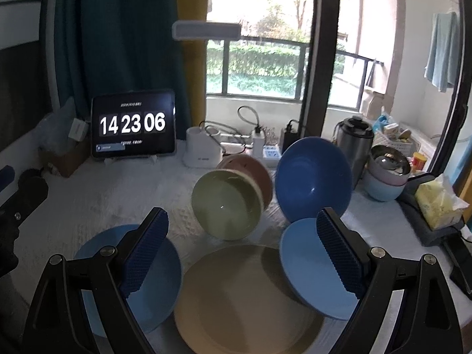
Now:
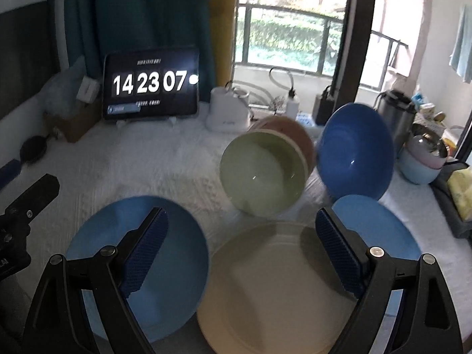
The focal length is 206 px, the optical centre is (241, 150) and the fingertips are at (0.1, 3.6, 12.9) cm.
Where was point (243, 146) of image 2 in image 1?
[211, 181]
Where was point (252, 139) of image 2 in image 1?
[217, 175]
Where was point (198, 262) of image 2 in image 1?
[173, 277]
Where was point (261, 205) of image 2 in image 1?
[228, 230]
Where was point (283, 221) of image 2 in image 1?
[247, 243]
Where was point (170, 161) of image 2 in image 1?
[152, 194]
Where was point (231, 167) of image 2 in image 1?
[201, 199]
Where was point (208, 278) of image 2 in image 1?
[179, 292]
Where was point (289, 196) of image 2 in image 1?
[251, 222]
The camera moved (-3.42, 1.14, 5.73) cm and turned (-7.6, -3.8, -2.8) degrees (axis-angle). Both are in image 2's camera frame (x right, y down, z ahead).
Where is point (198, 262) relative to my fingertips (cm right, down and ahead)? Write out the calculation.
Same point in image 1: (173, 277)
Lens distortion: too large to triangulate
Depth ≈ 19.3 cm
Right of the camera ≈ -4.6 cm
Down from the camera ≈ 11.9 cm
From the fingertips = (right, down, depth) - fingertips = (-4.6, 11.9, 19.3) - (0.1, 3.6, 12.9) = (-4.7, 8.3, 6.4) cm
Between the fingers? no
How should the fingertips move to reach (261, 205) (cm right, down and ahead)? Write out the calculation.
Same point in image 1: (228, 230)
Lens distortion: too large to triangulate
Depth ≈ 29.0 cm
Right of the camera ≈ 2.9 cm
Down from the camera ≈ 7.9 cm
From the fingertips = (right, down, depth) - fingertips = (2.9, 7.9, 29.0) - (0.1, 3.6, 12.9) = (2.8, 4.3, 16.1) cm
Between the fingers? no
